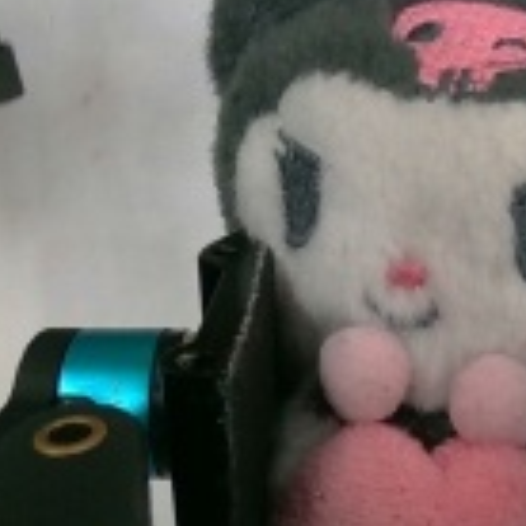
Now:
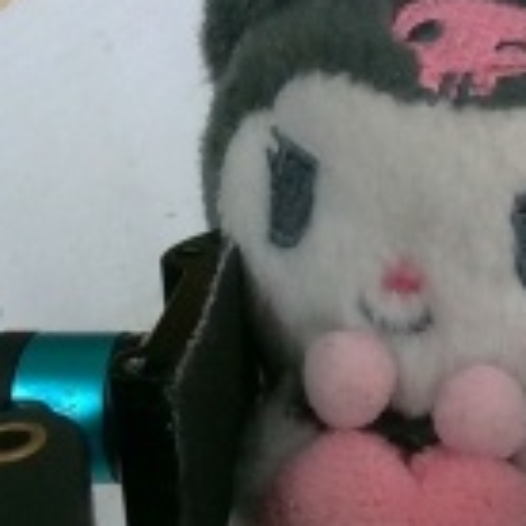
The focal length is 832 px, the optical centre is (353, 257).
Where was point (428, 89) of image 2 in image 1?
moved
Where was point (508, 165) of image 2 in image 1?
moved
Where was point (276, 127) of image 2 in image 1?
moved
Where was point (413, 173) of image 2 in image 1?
moved
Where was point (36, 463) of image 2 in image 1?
on the gripper
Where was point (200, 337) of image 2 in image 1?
on the gripper
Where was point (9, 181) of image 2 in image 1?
out of view
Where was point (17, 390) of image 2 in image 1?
on the gripper
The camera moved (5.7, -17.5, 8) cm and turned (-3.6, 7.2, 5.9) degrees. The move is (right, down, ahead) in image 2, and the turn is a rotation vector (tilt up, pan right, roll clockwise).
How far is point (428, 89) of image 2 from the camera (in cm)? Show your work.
Same point in image 1: it moved, so can't triangulate
Depth ≈ 7.8 cm
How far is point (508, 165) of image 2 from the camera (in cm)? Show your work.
Same point in image 1: it moved, so can't triangulate
Depth ≈ 7.7 cm
